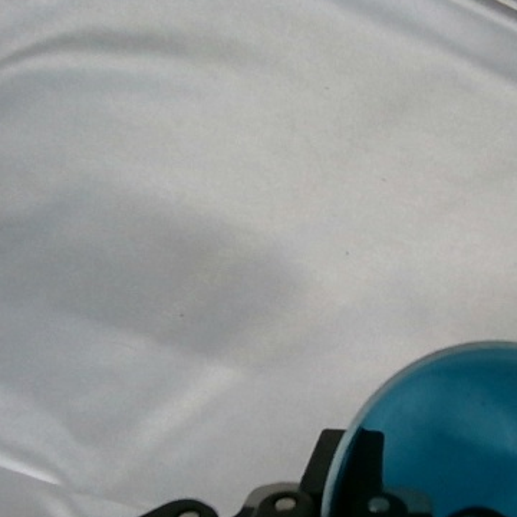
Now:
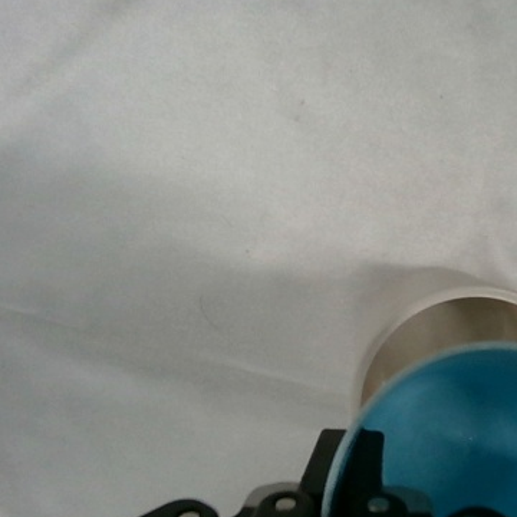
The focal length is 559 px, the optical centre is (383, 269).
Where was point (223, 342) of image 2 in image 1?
out of view
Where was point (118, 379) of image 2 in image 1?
out of view
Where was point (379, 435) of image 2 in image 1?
on the gripper
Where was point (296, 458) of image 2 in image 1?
out of view
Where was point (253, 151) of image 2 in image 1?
hidden
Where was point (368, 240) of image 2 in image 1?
hidden
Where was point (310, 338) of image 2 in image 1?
out of view
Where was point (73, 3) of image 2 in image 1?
[297, 290]
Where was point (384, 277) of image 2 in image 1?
hidden
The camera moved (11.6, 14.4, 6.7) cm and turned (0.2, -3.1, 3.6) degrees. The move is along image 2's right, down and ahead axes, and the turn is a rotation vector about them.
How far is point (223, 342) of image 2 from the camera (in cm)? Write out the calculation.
Same point in image 1: out of view, so can't triangulate
Depth by eye ≈ 28.8 cm
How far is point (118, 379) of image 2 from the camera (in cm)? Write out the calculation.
Same point in image 1: out of view, so can't triangulate
Depth by eye ≈ 28.7 cm
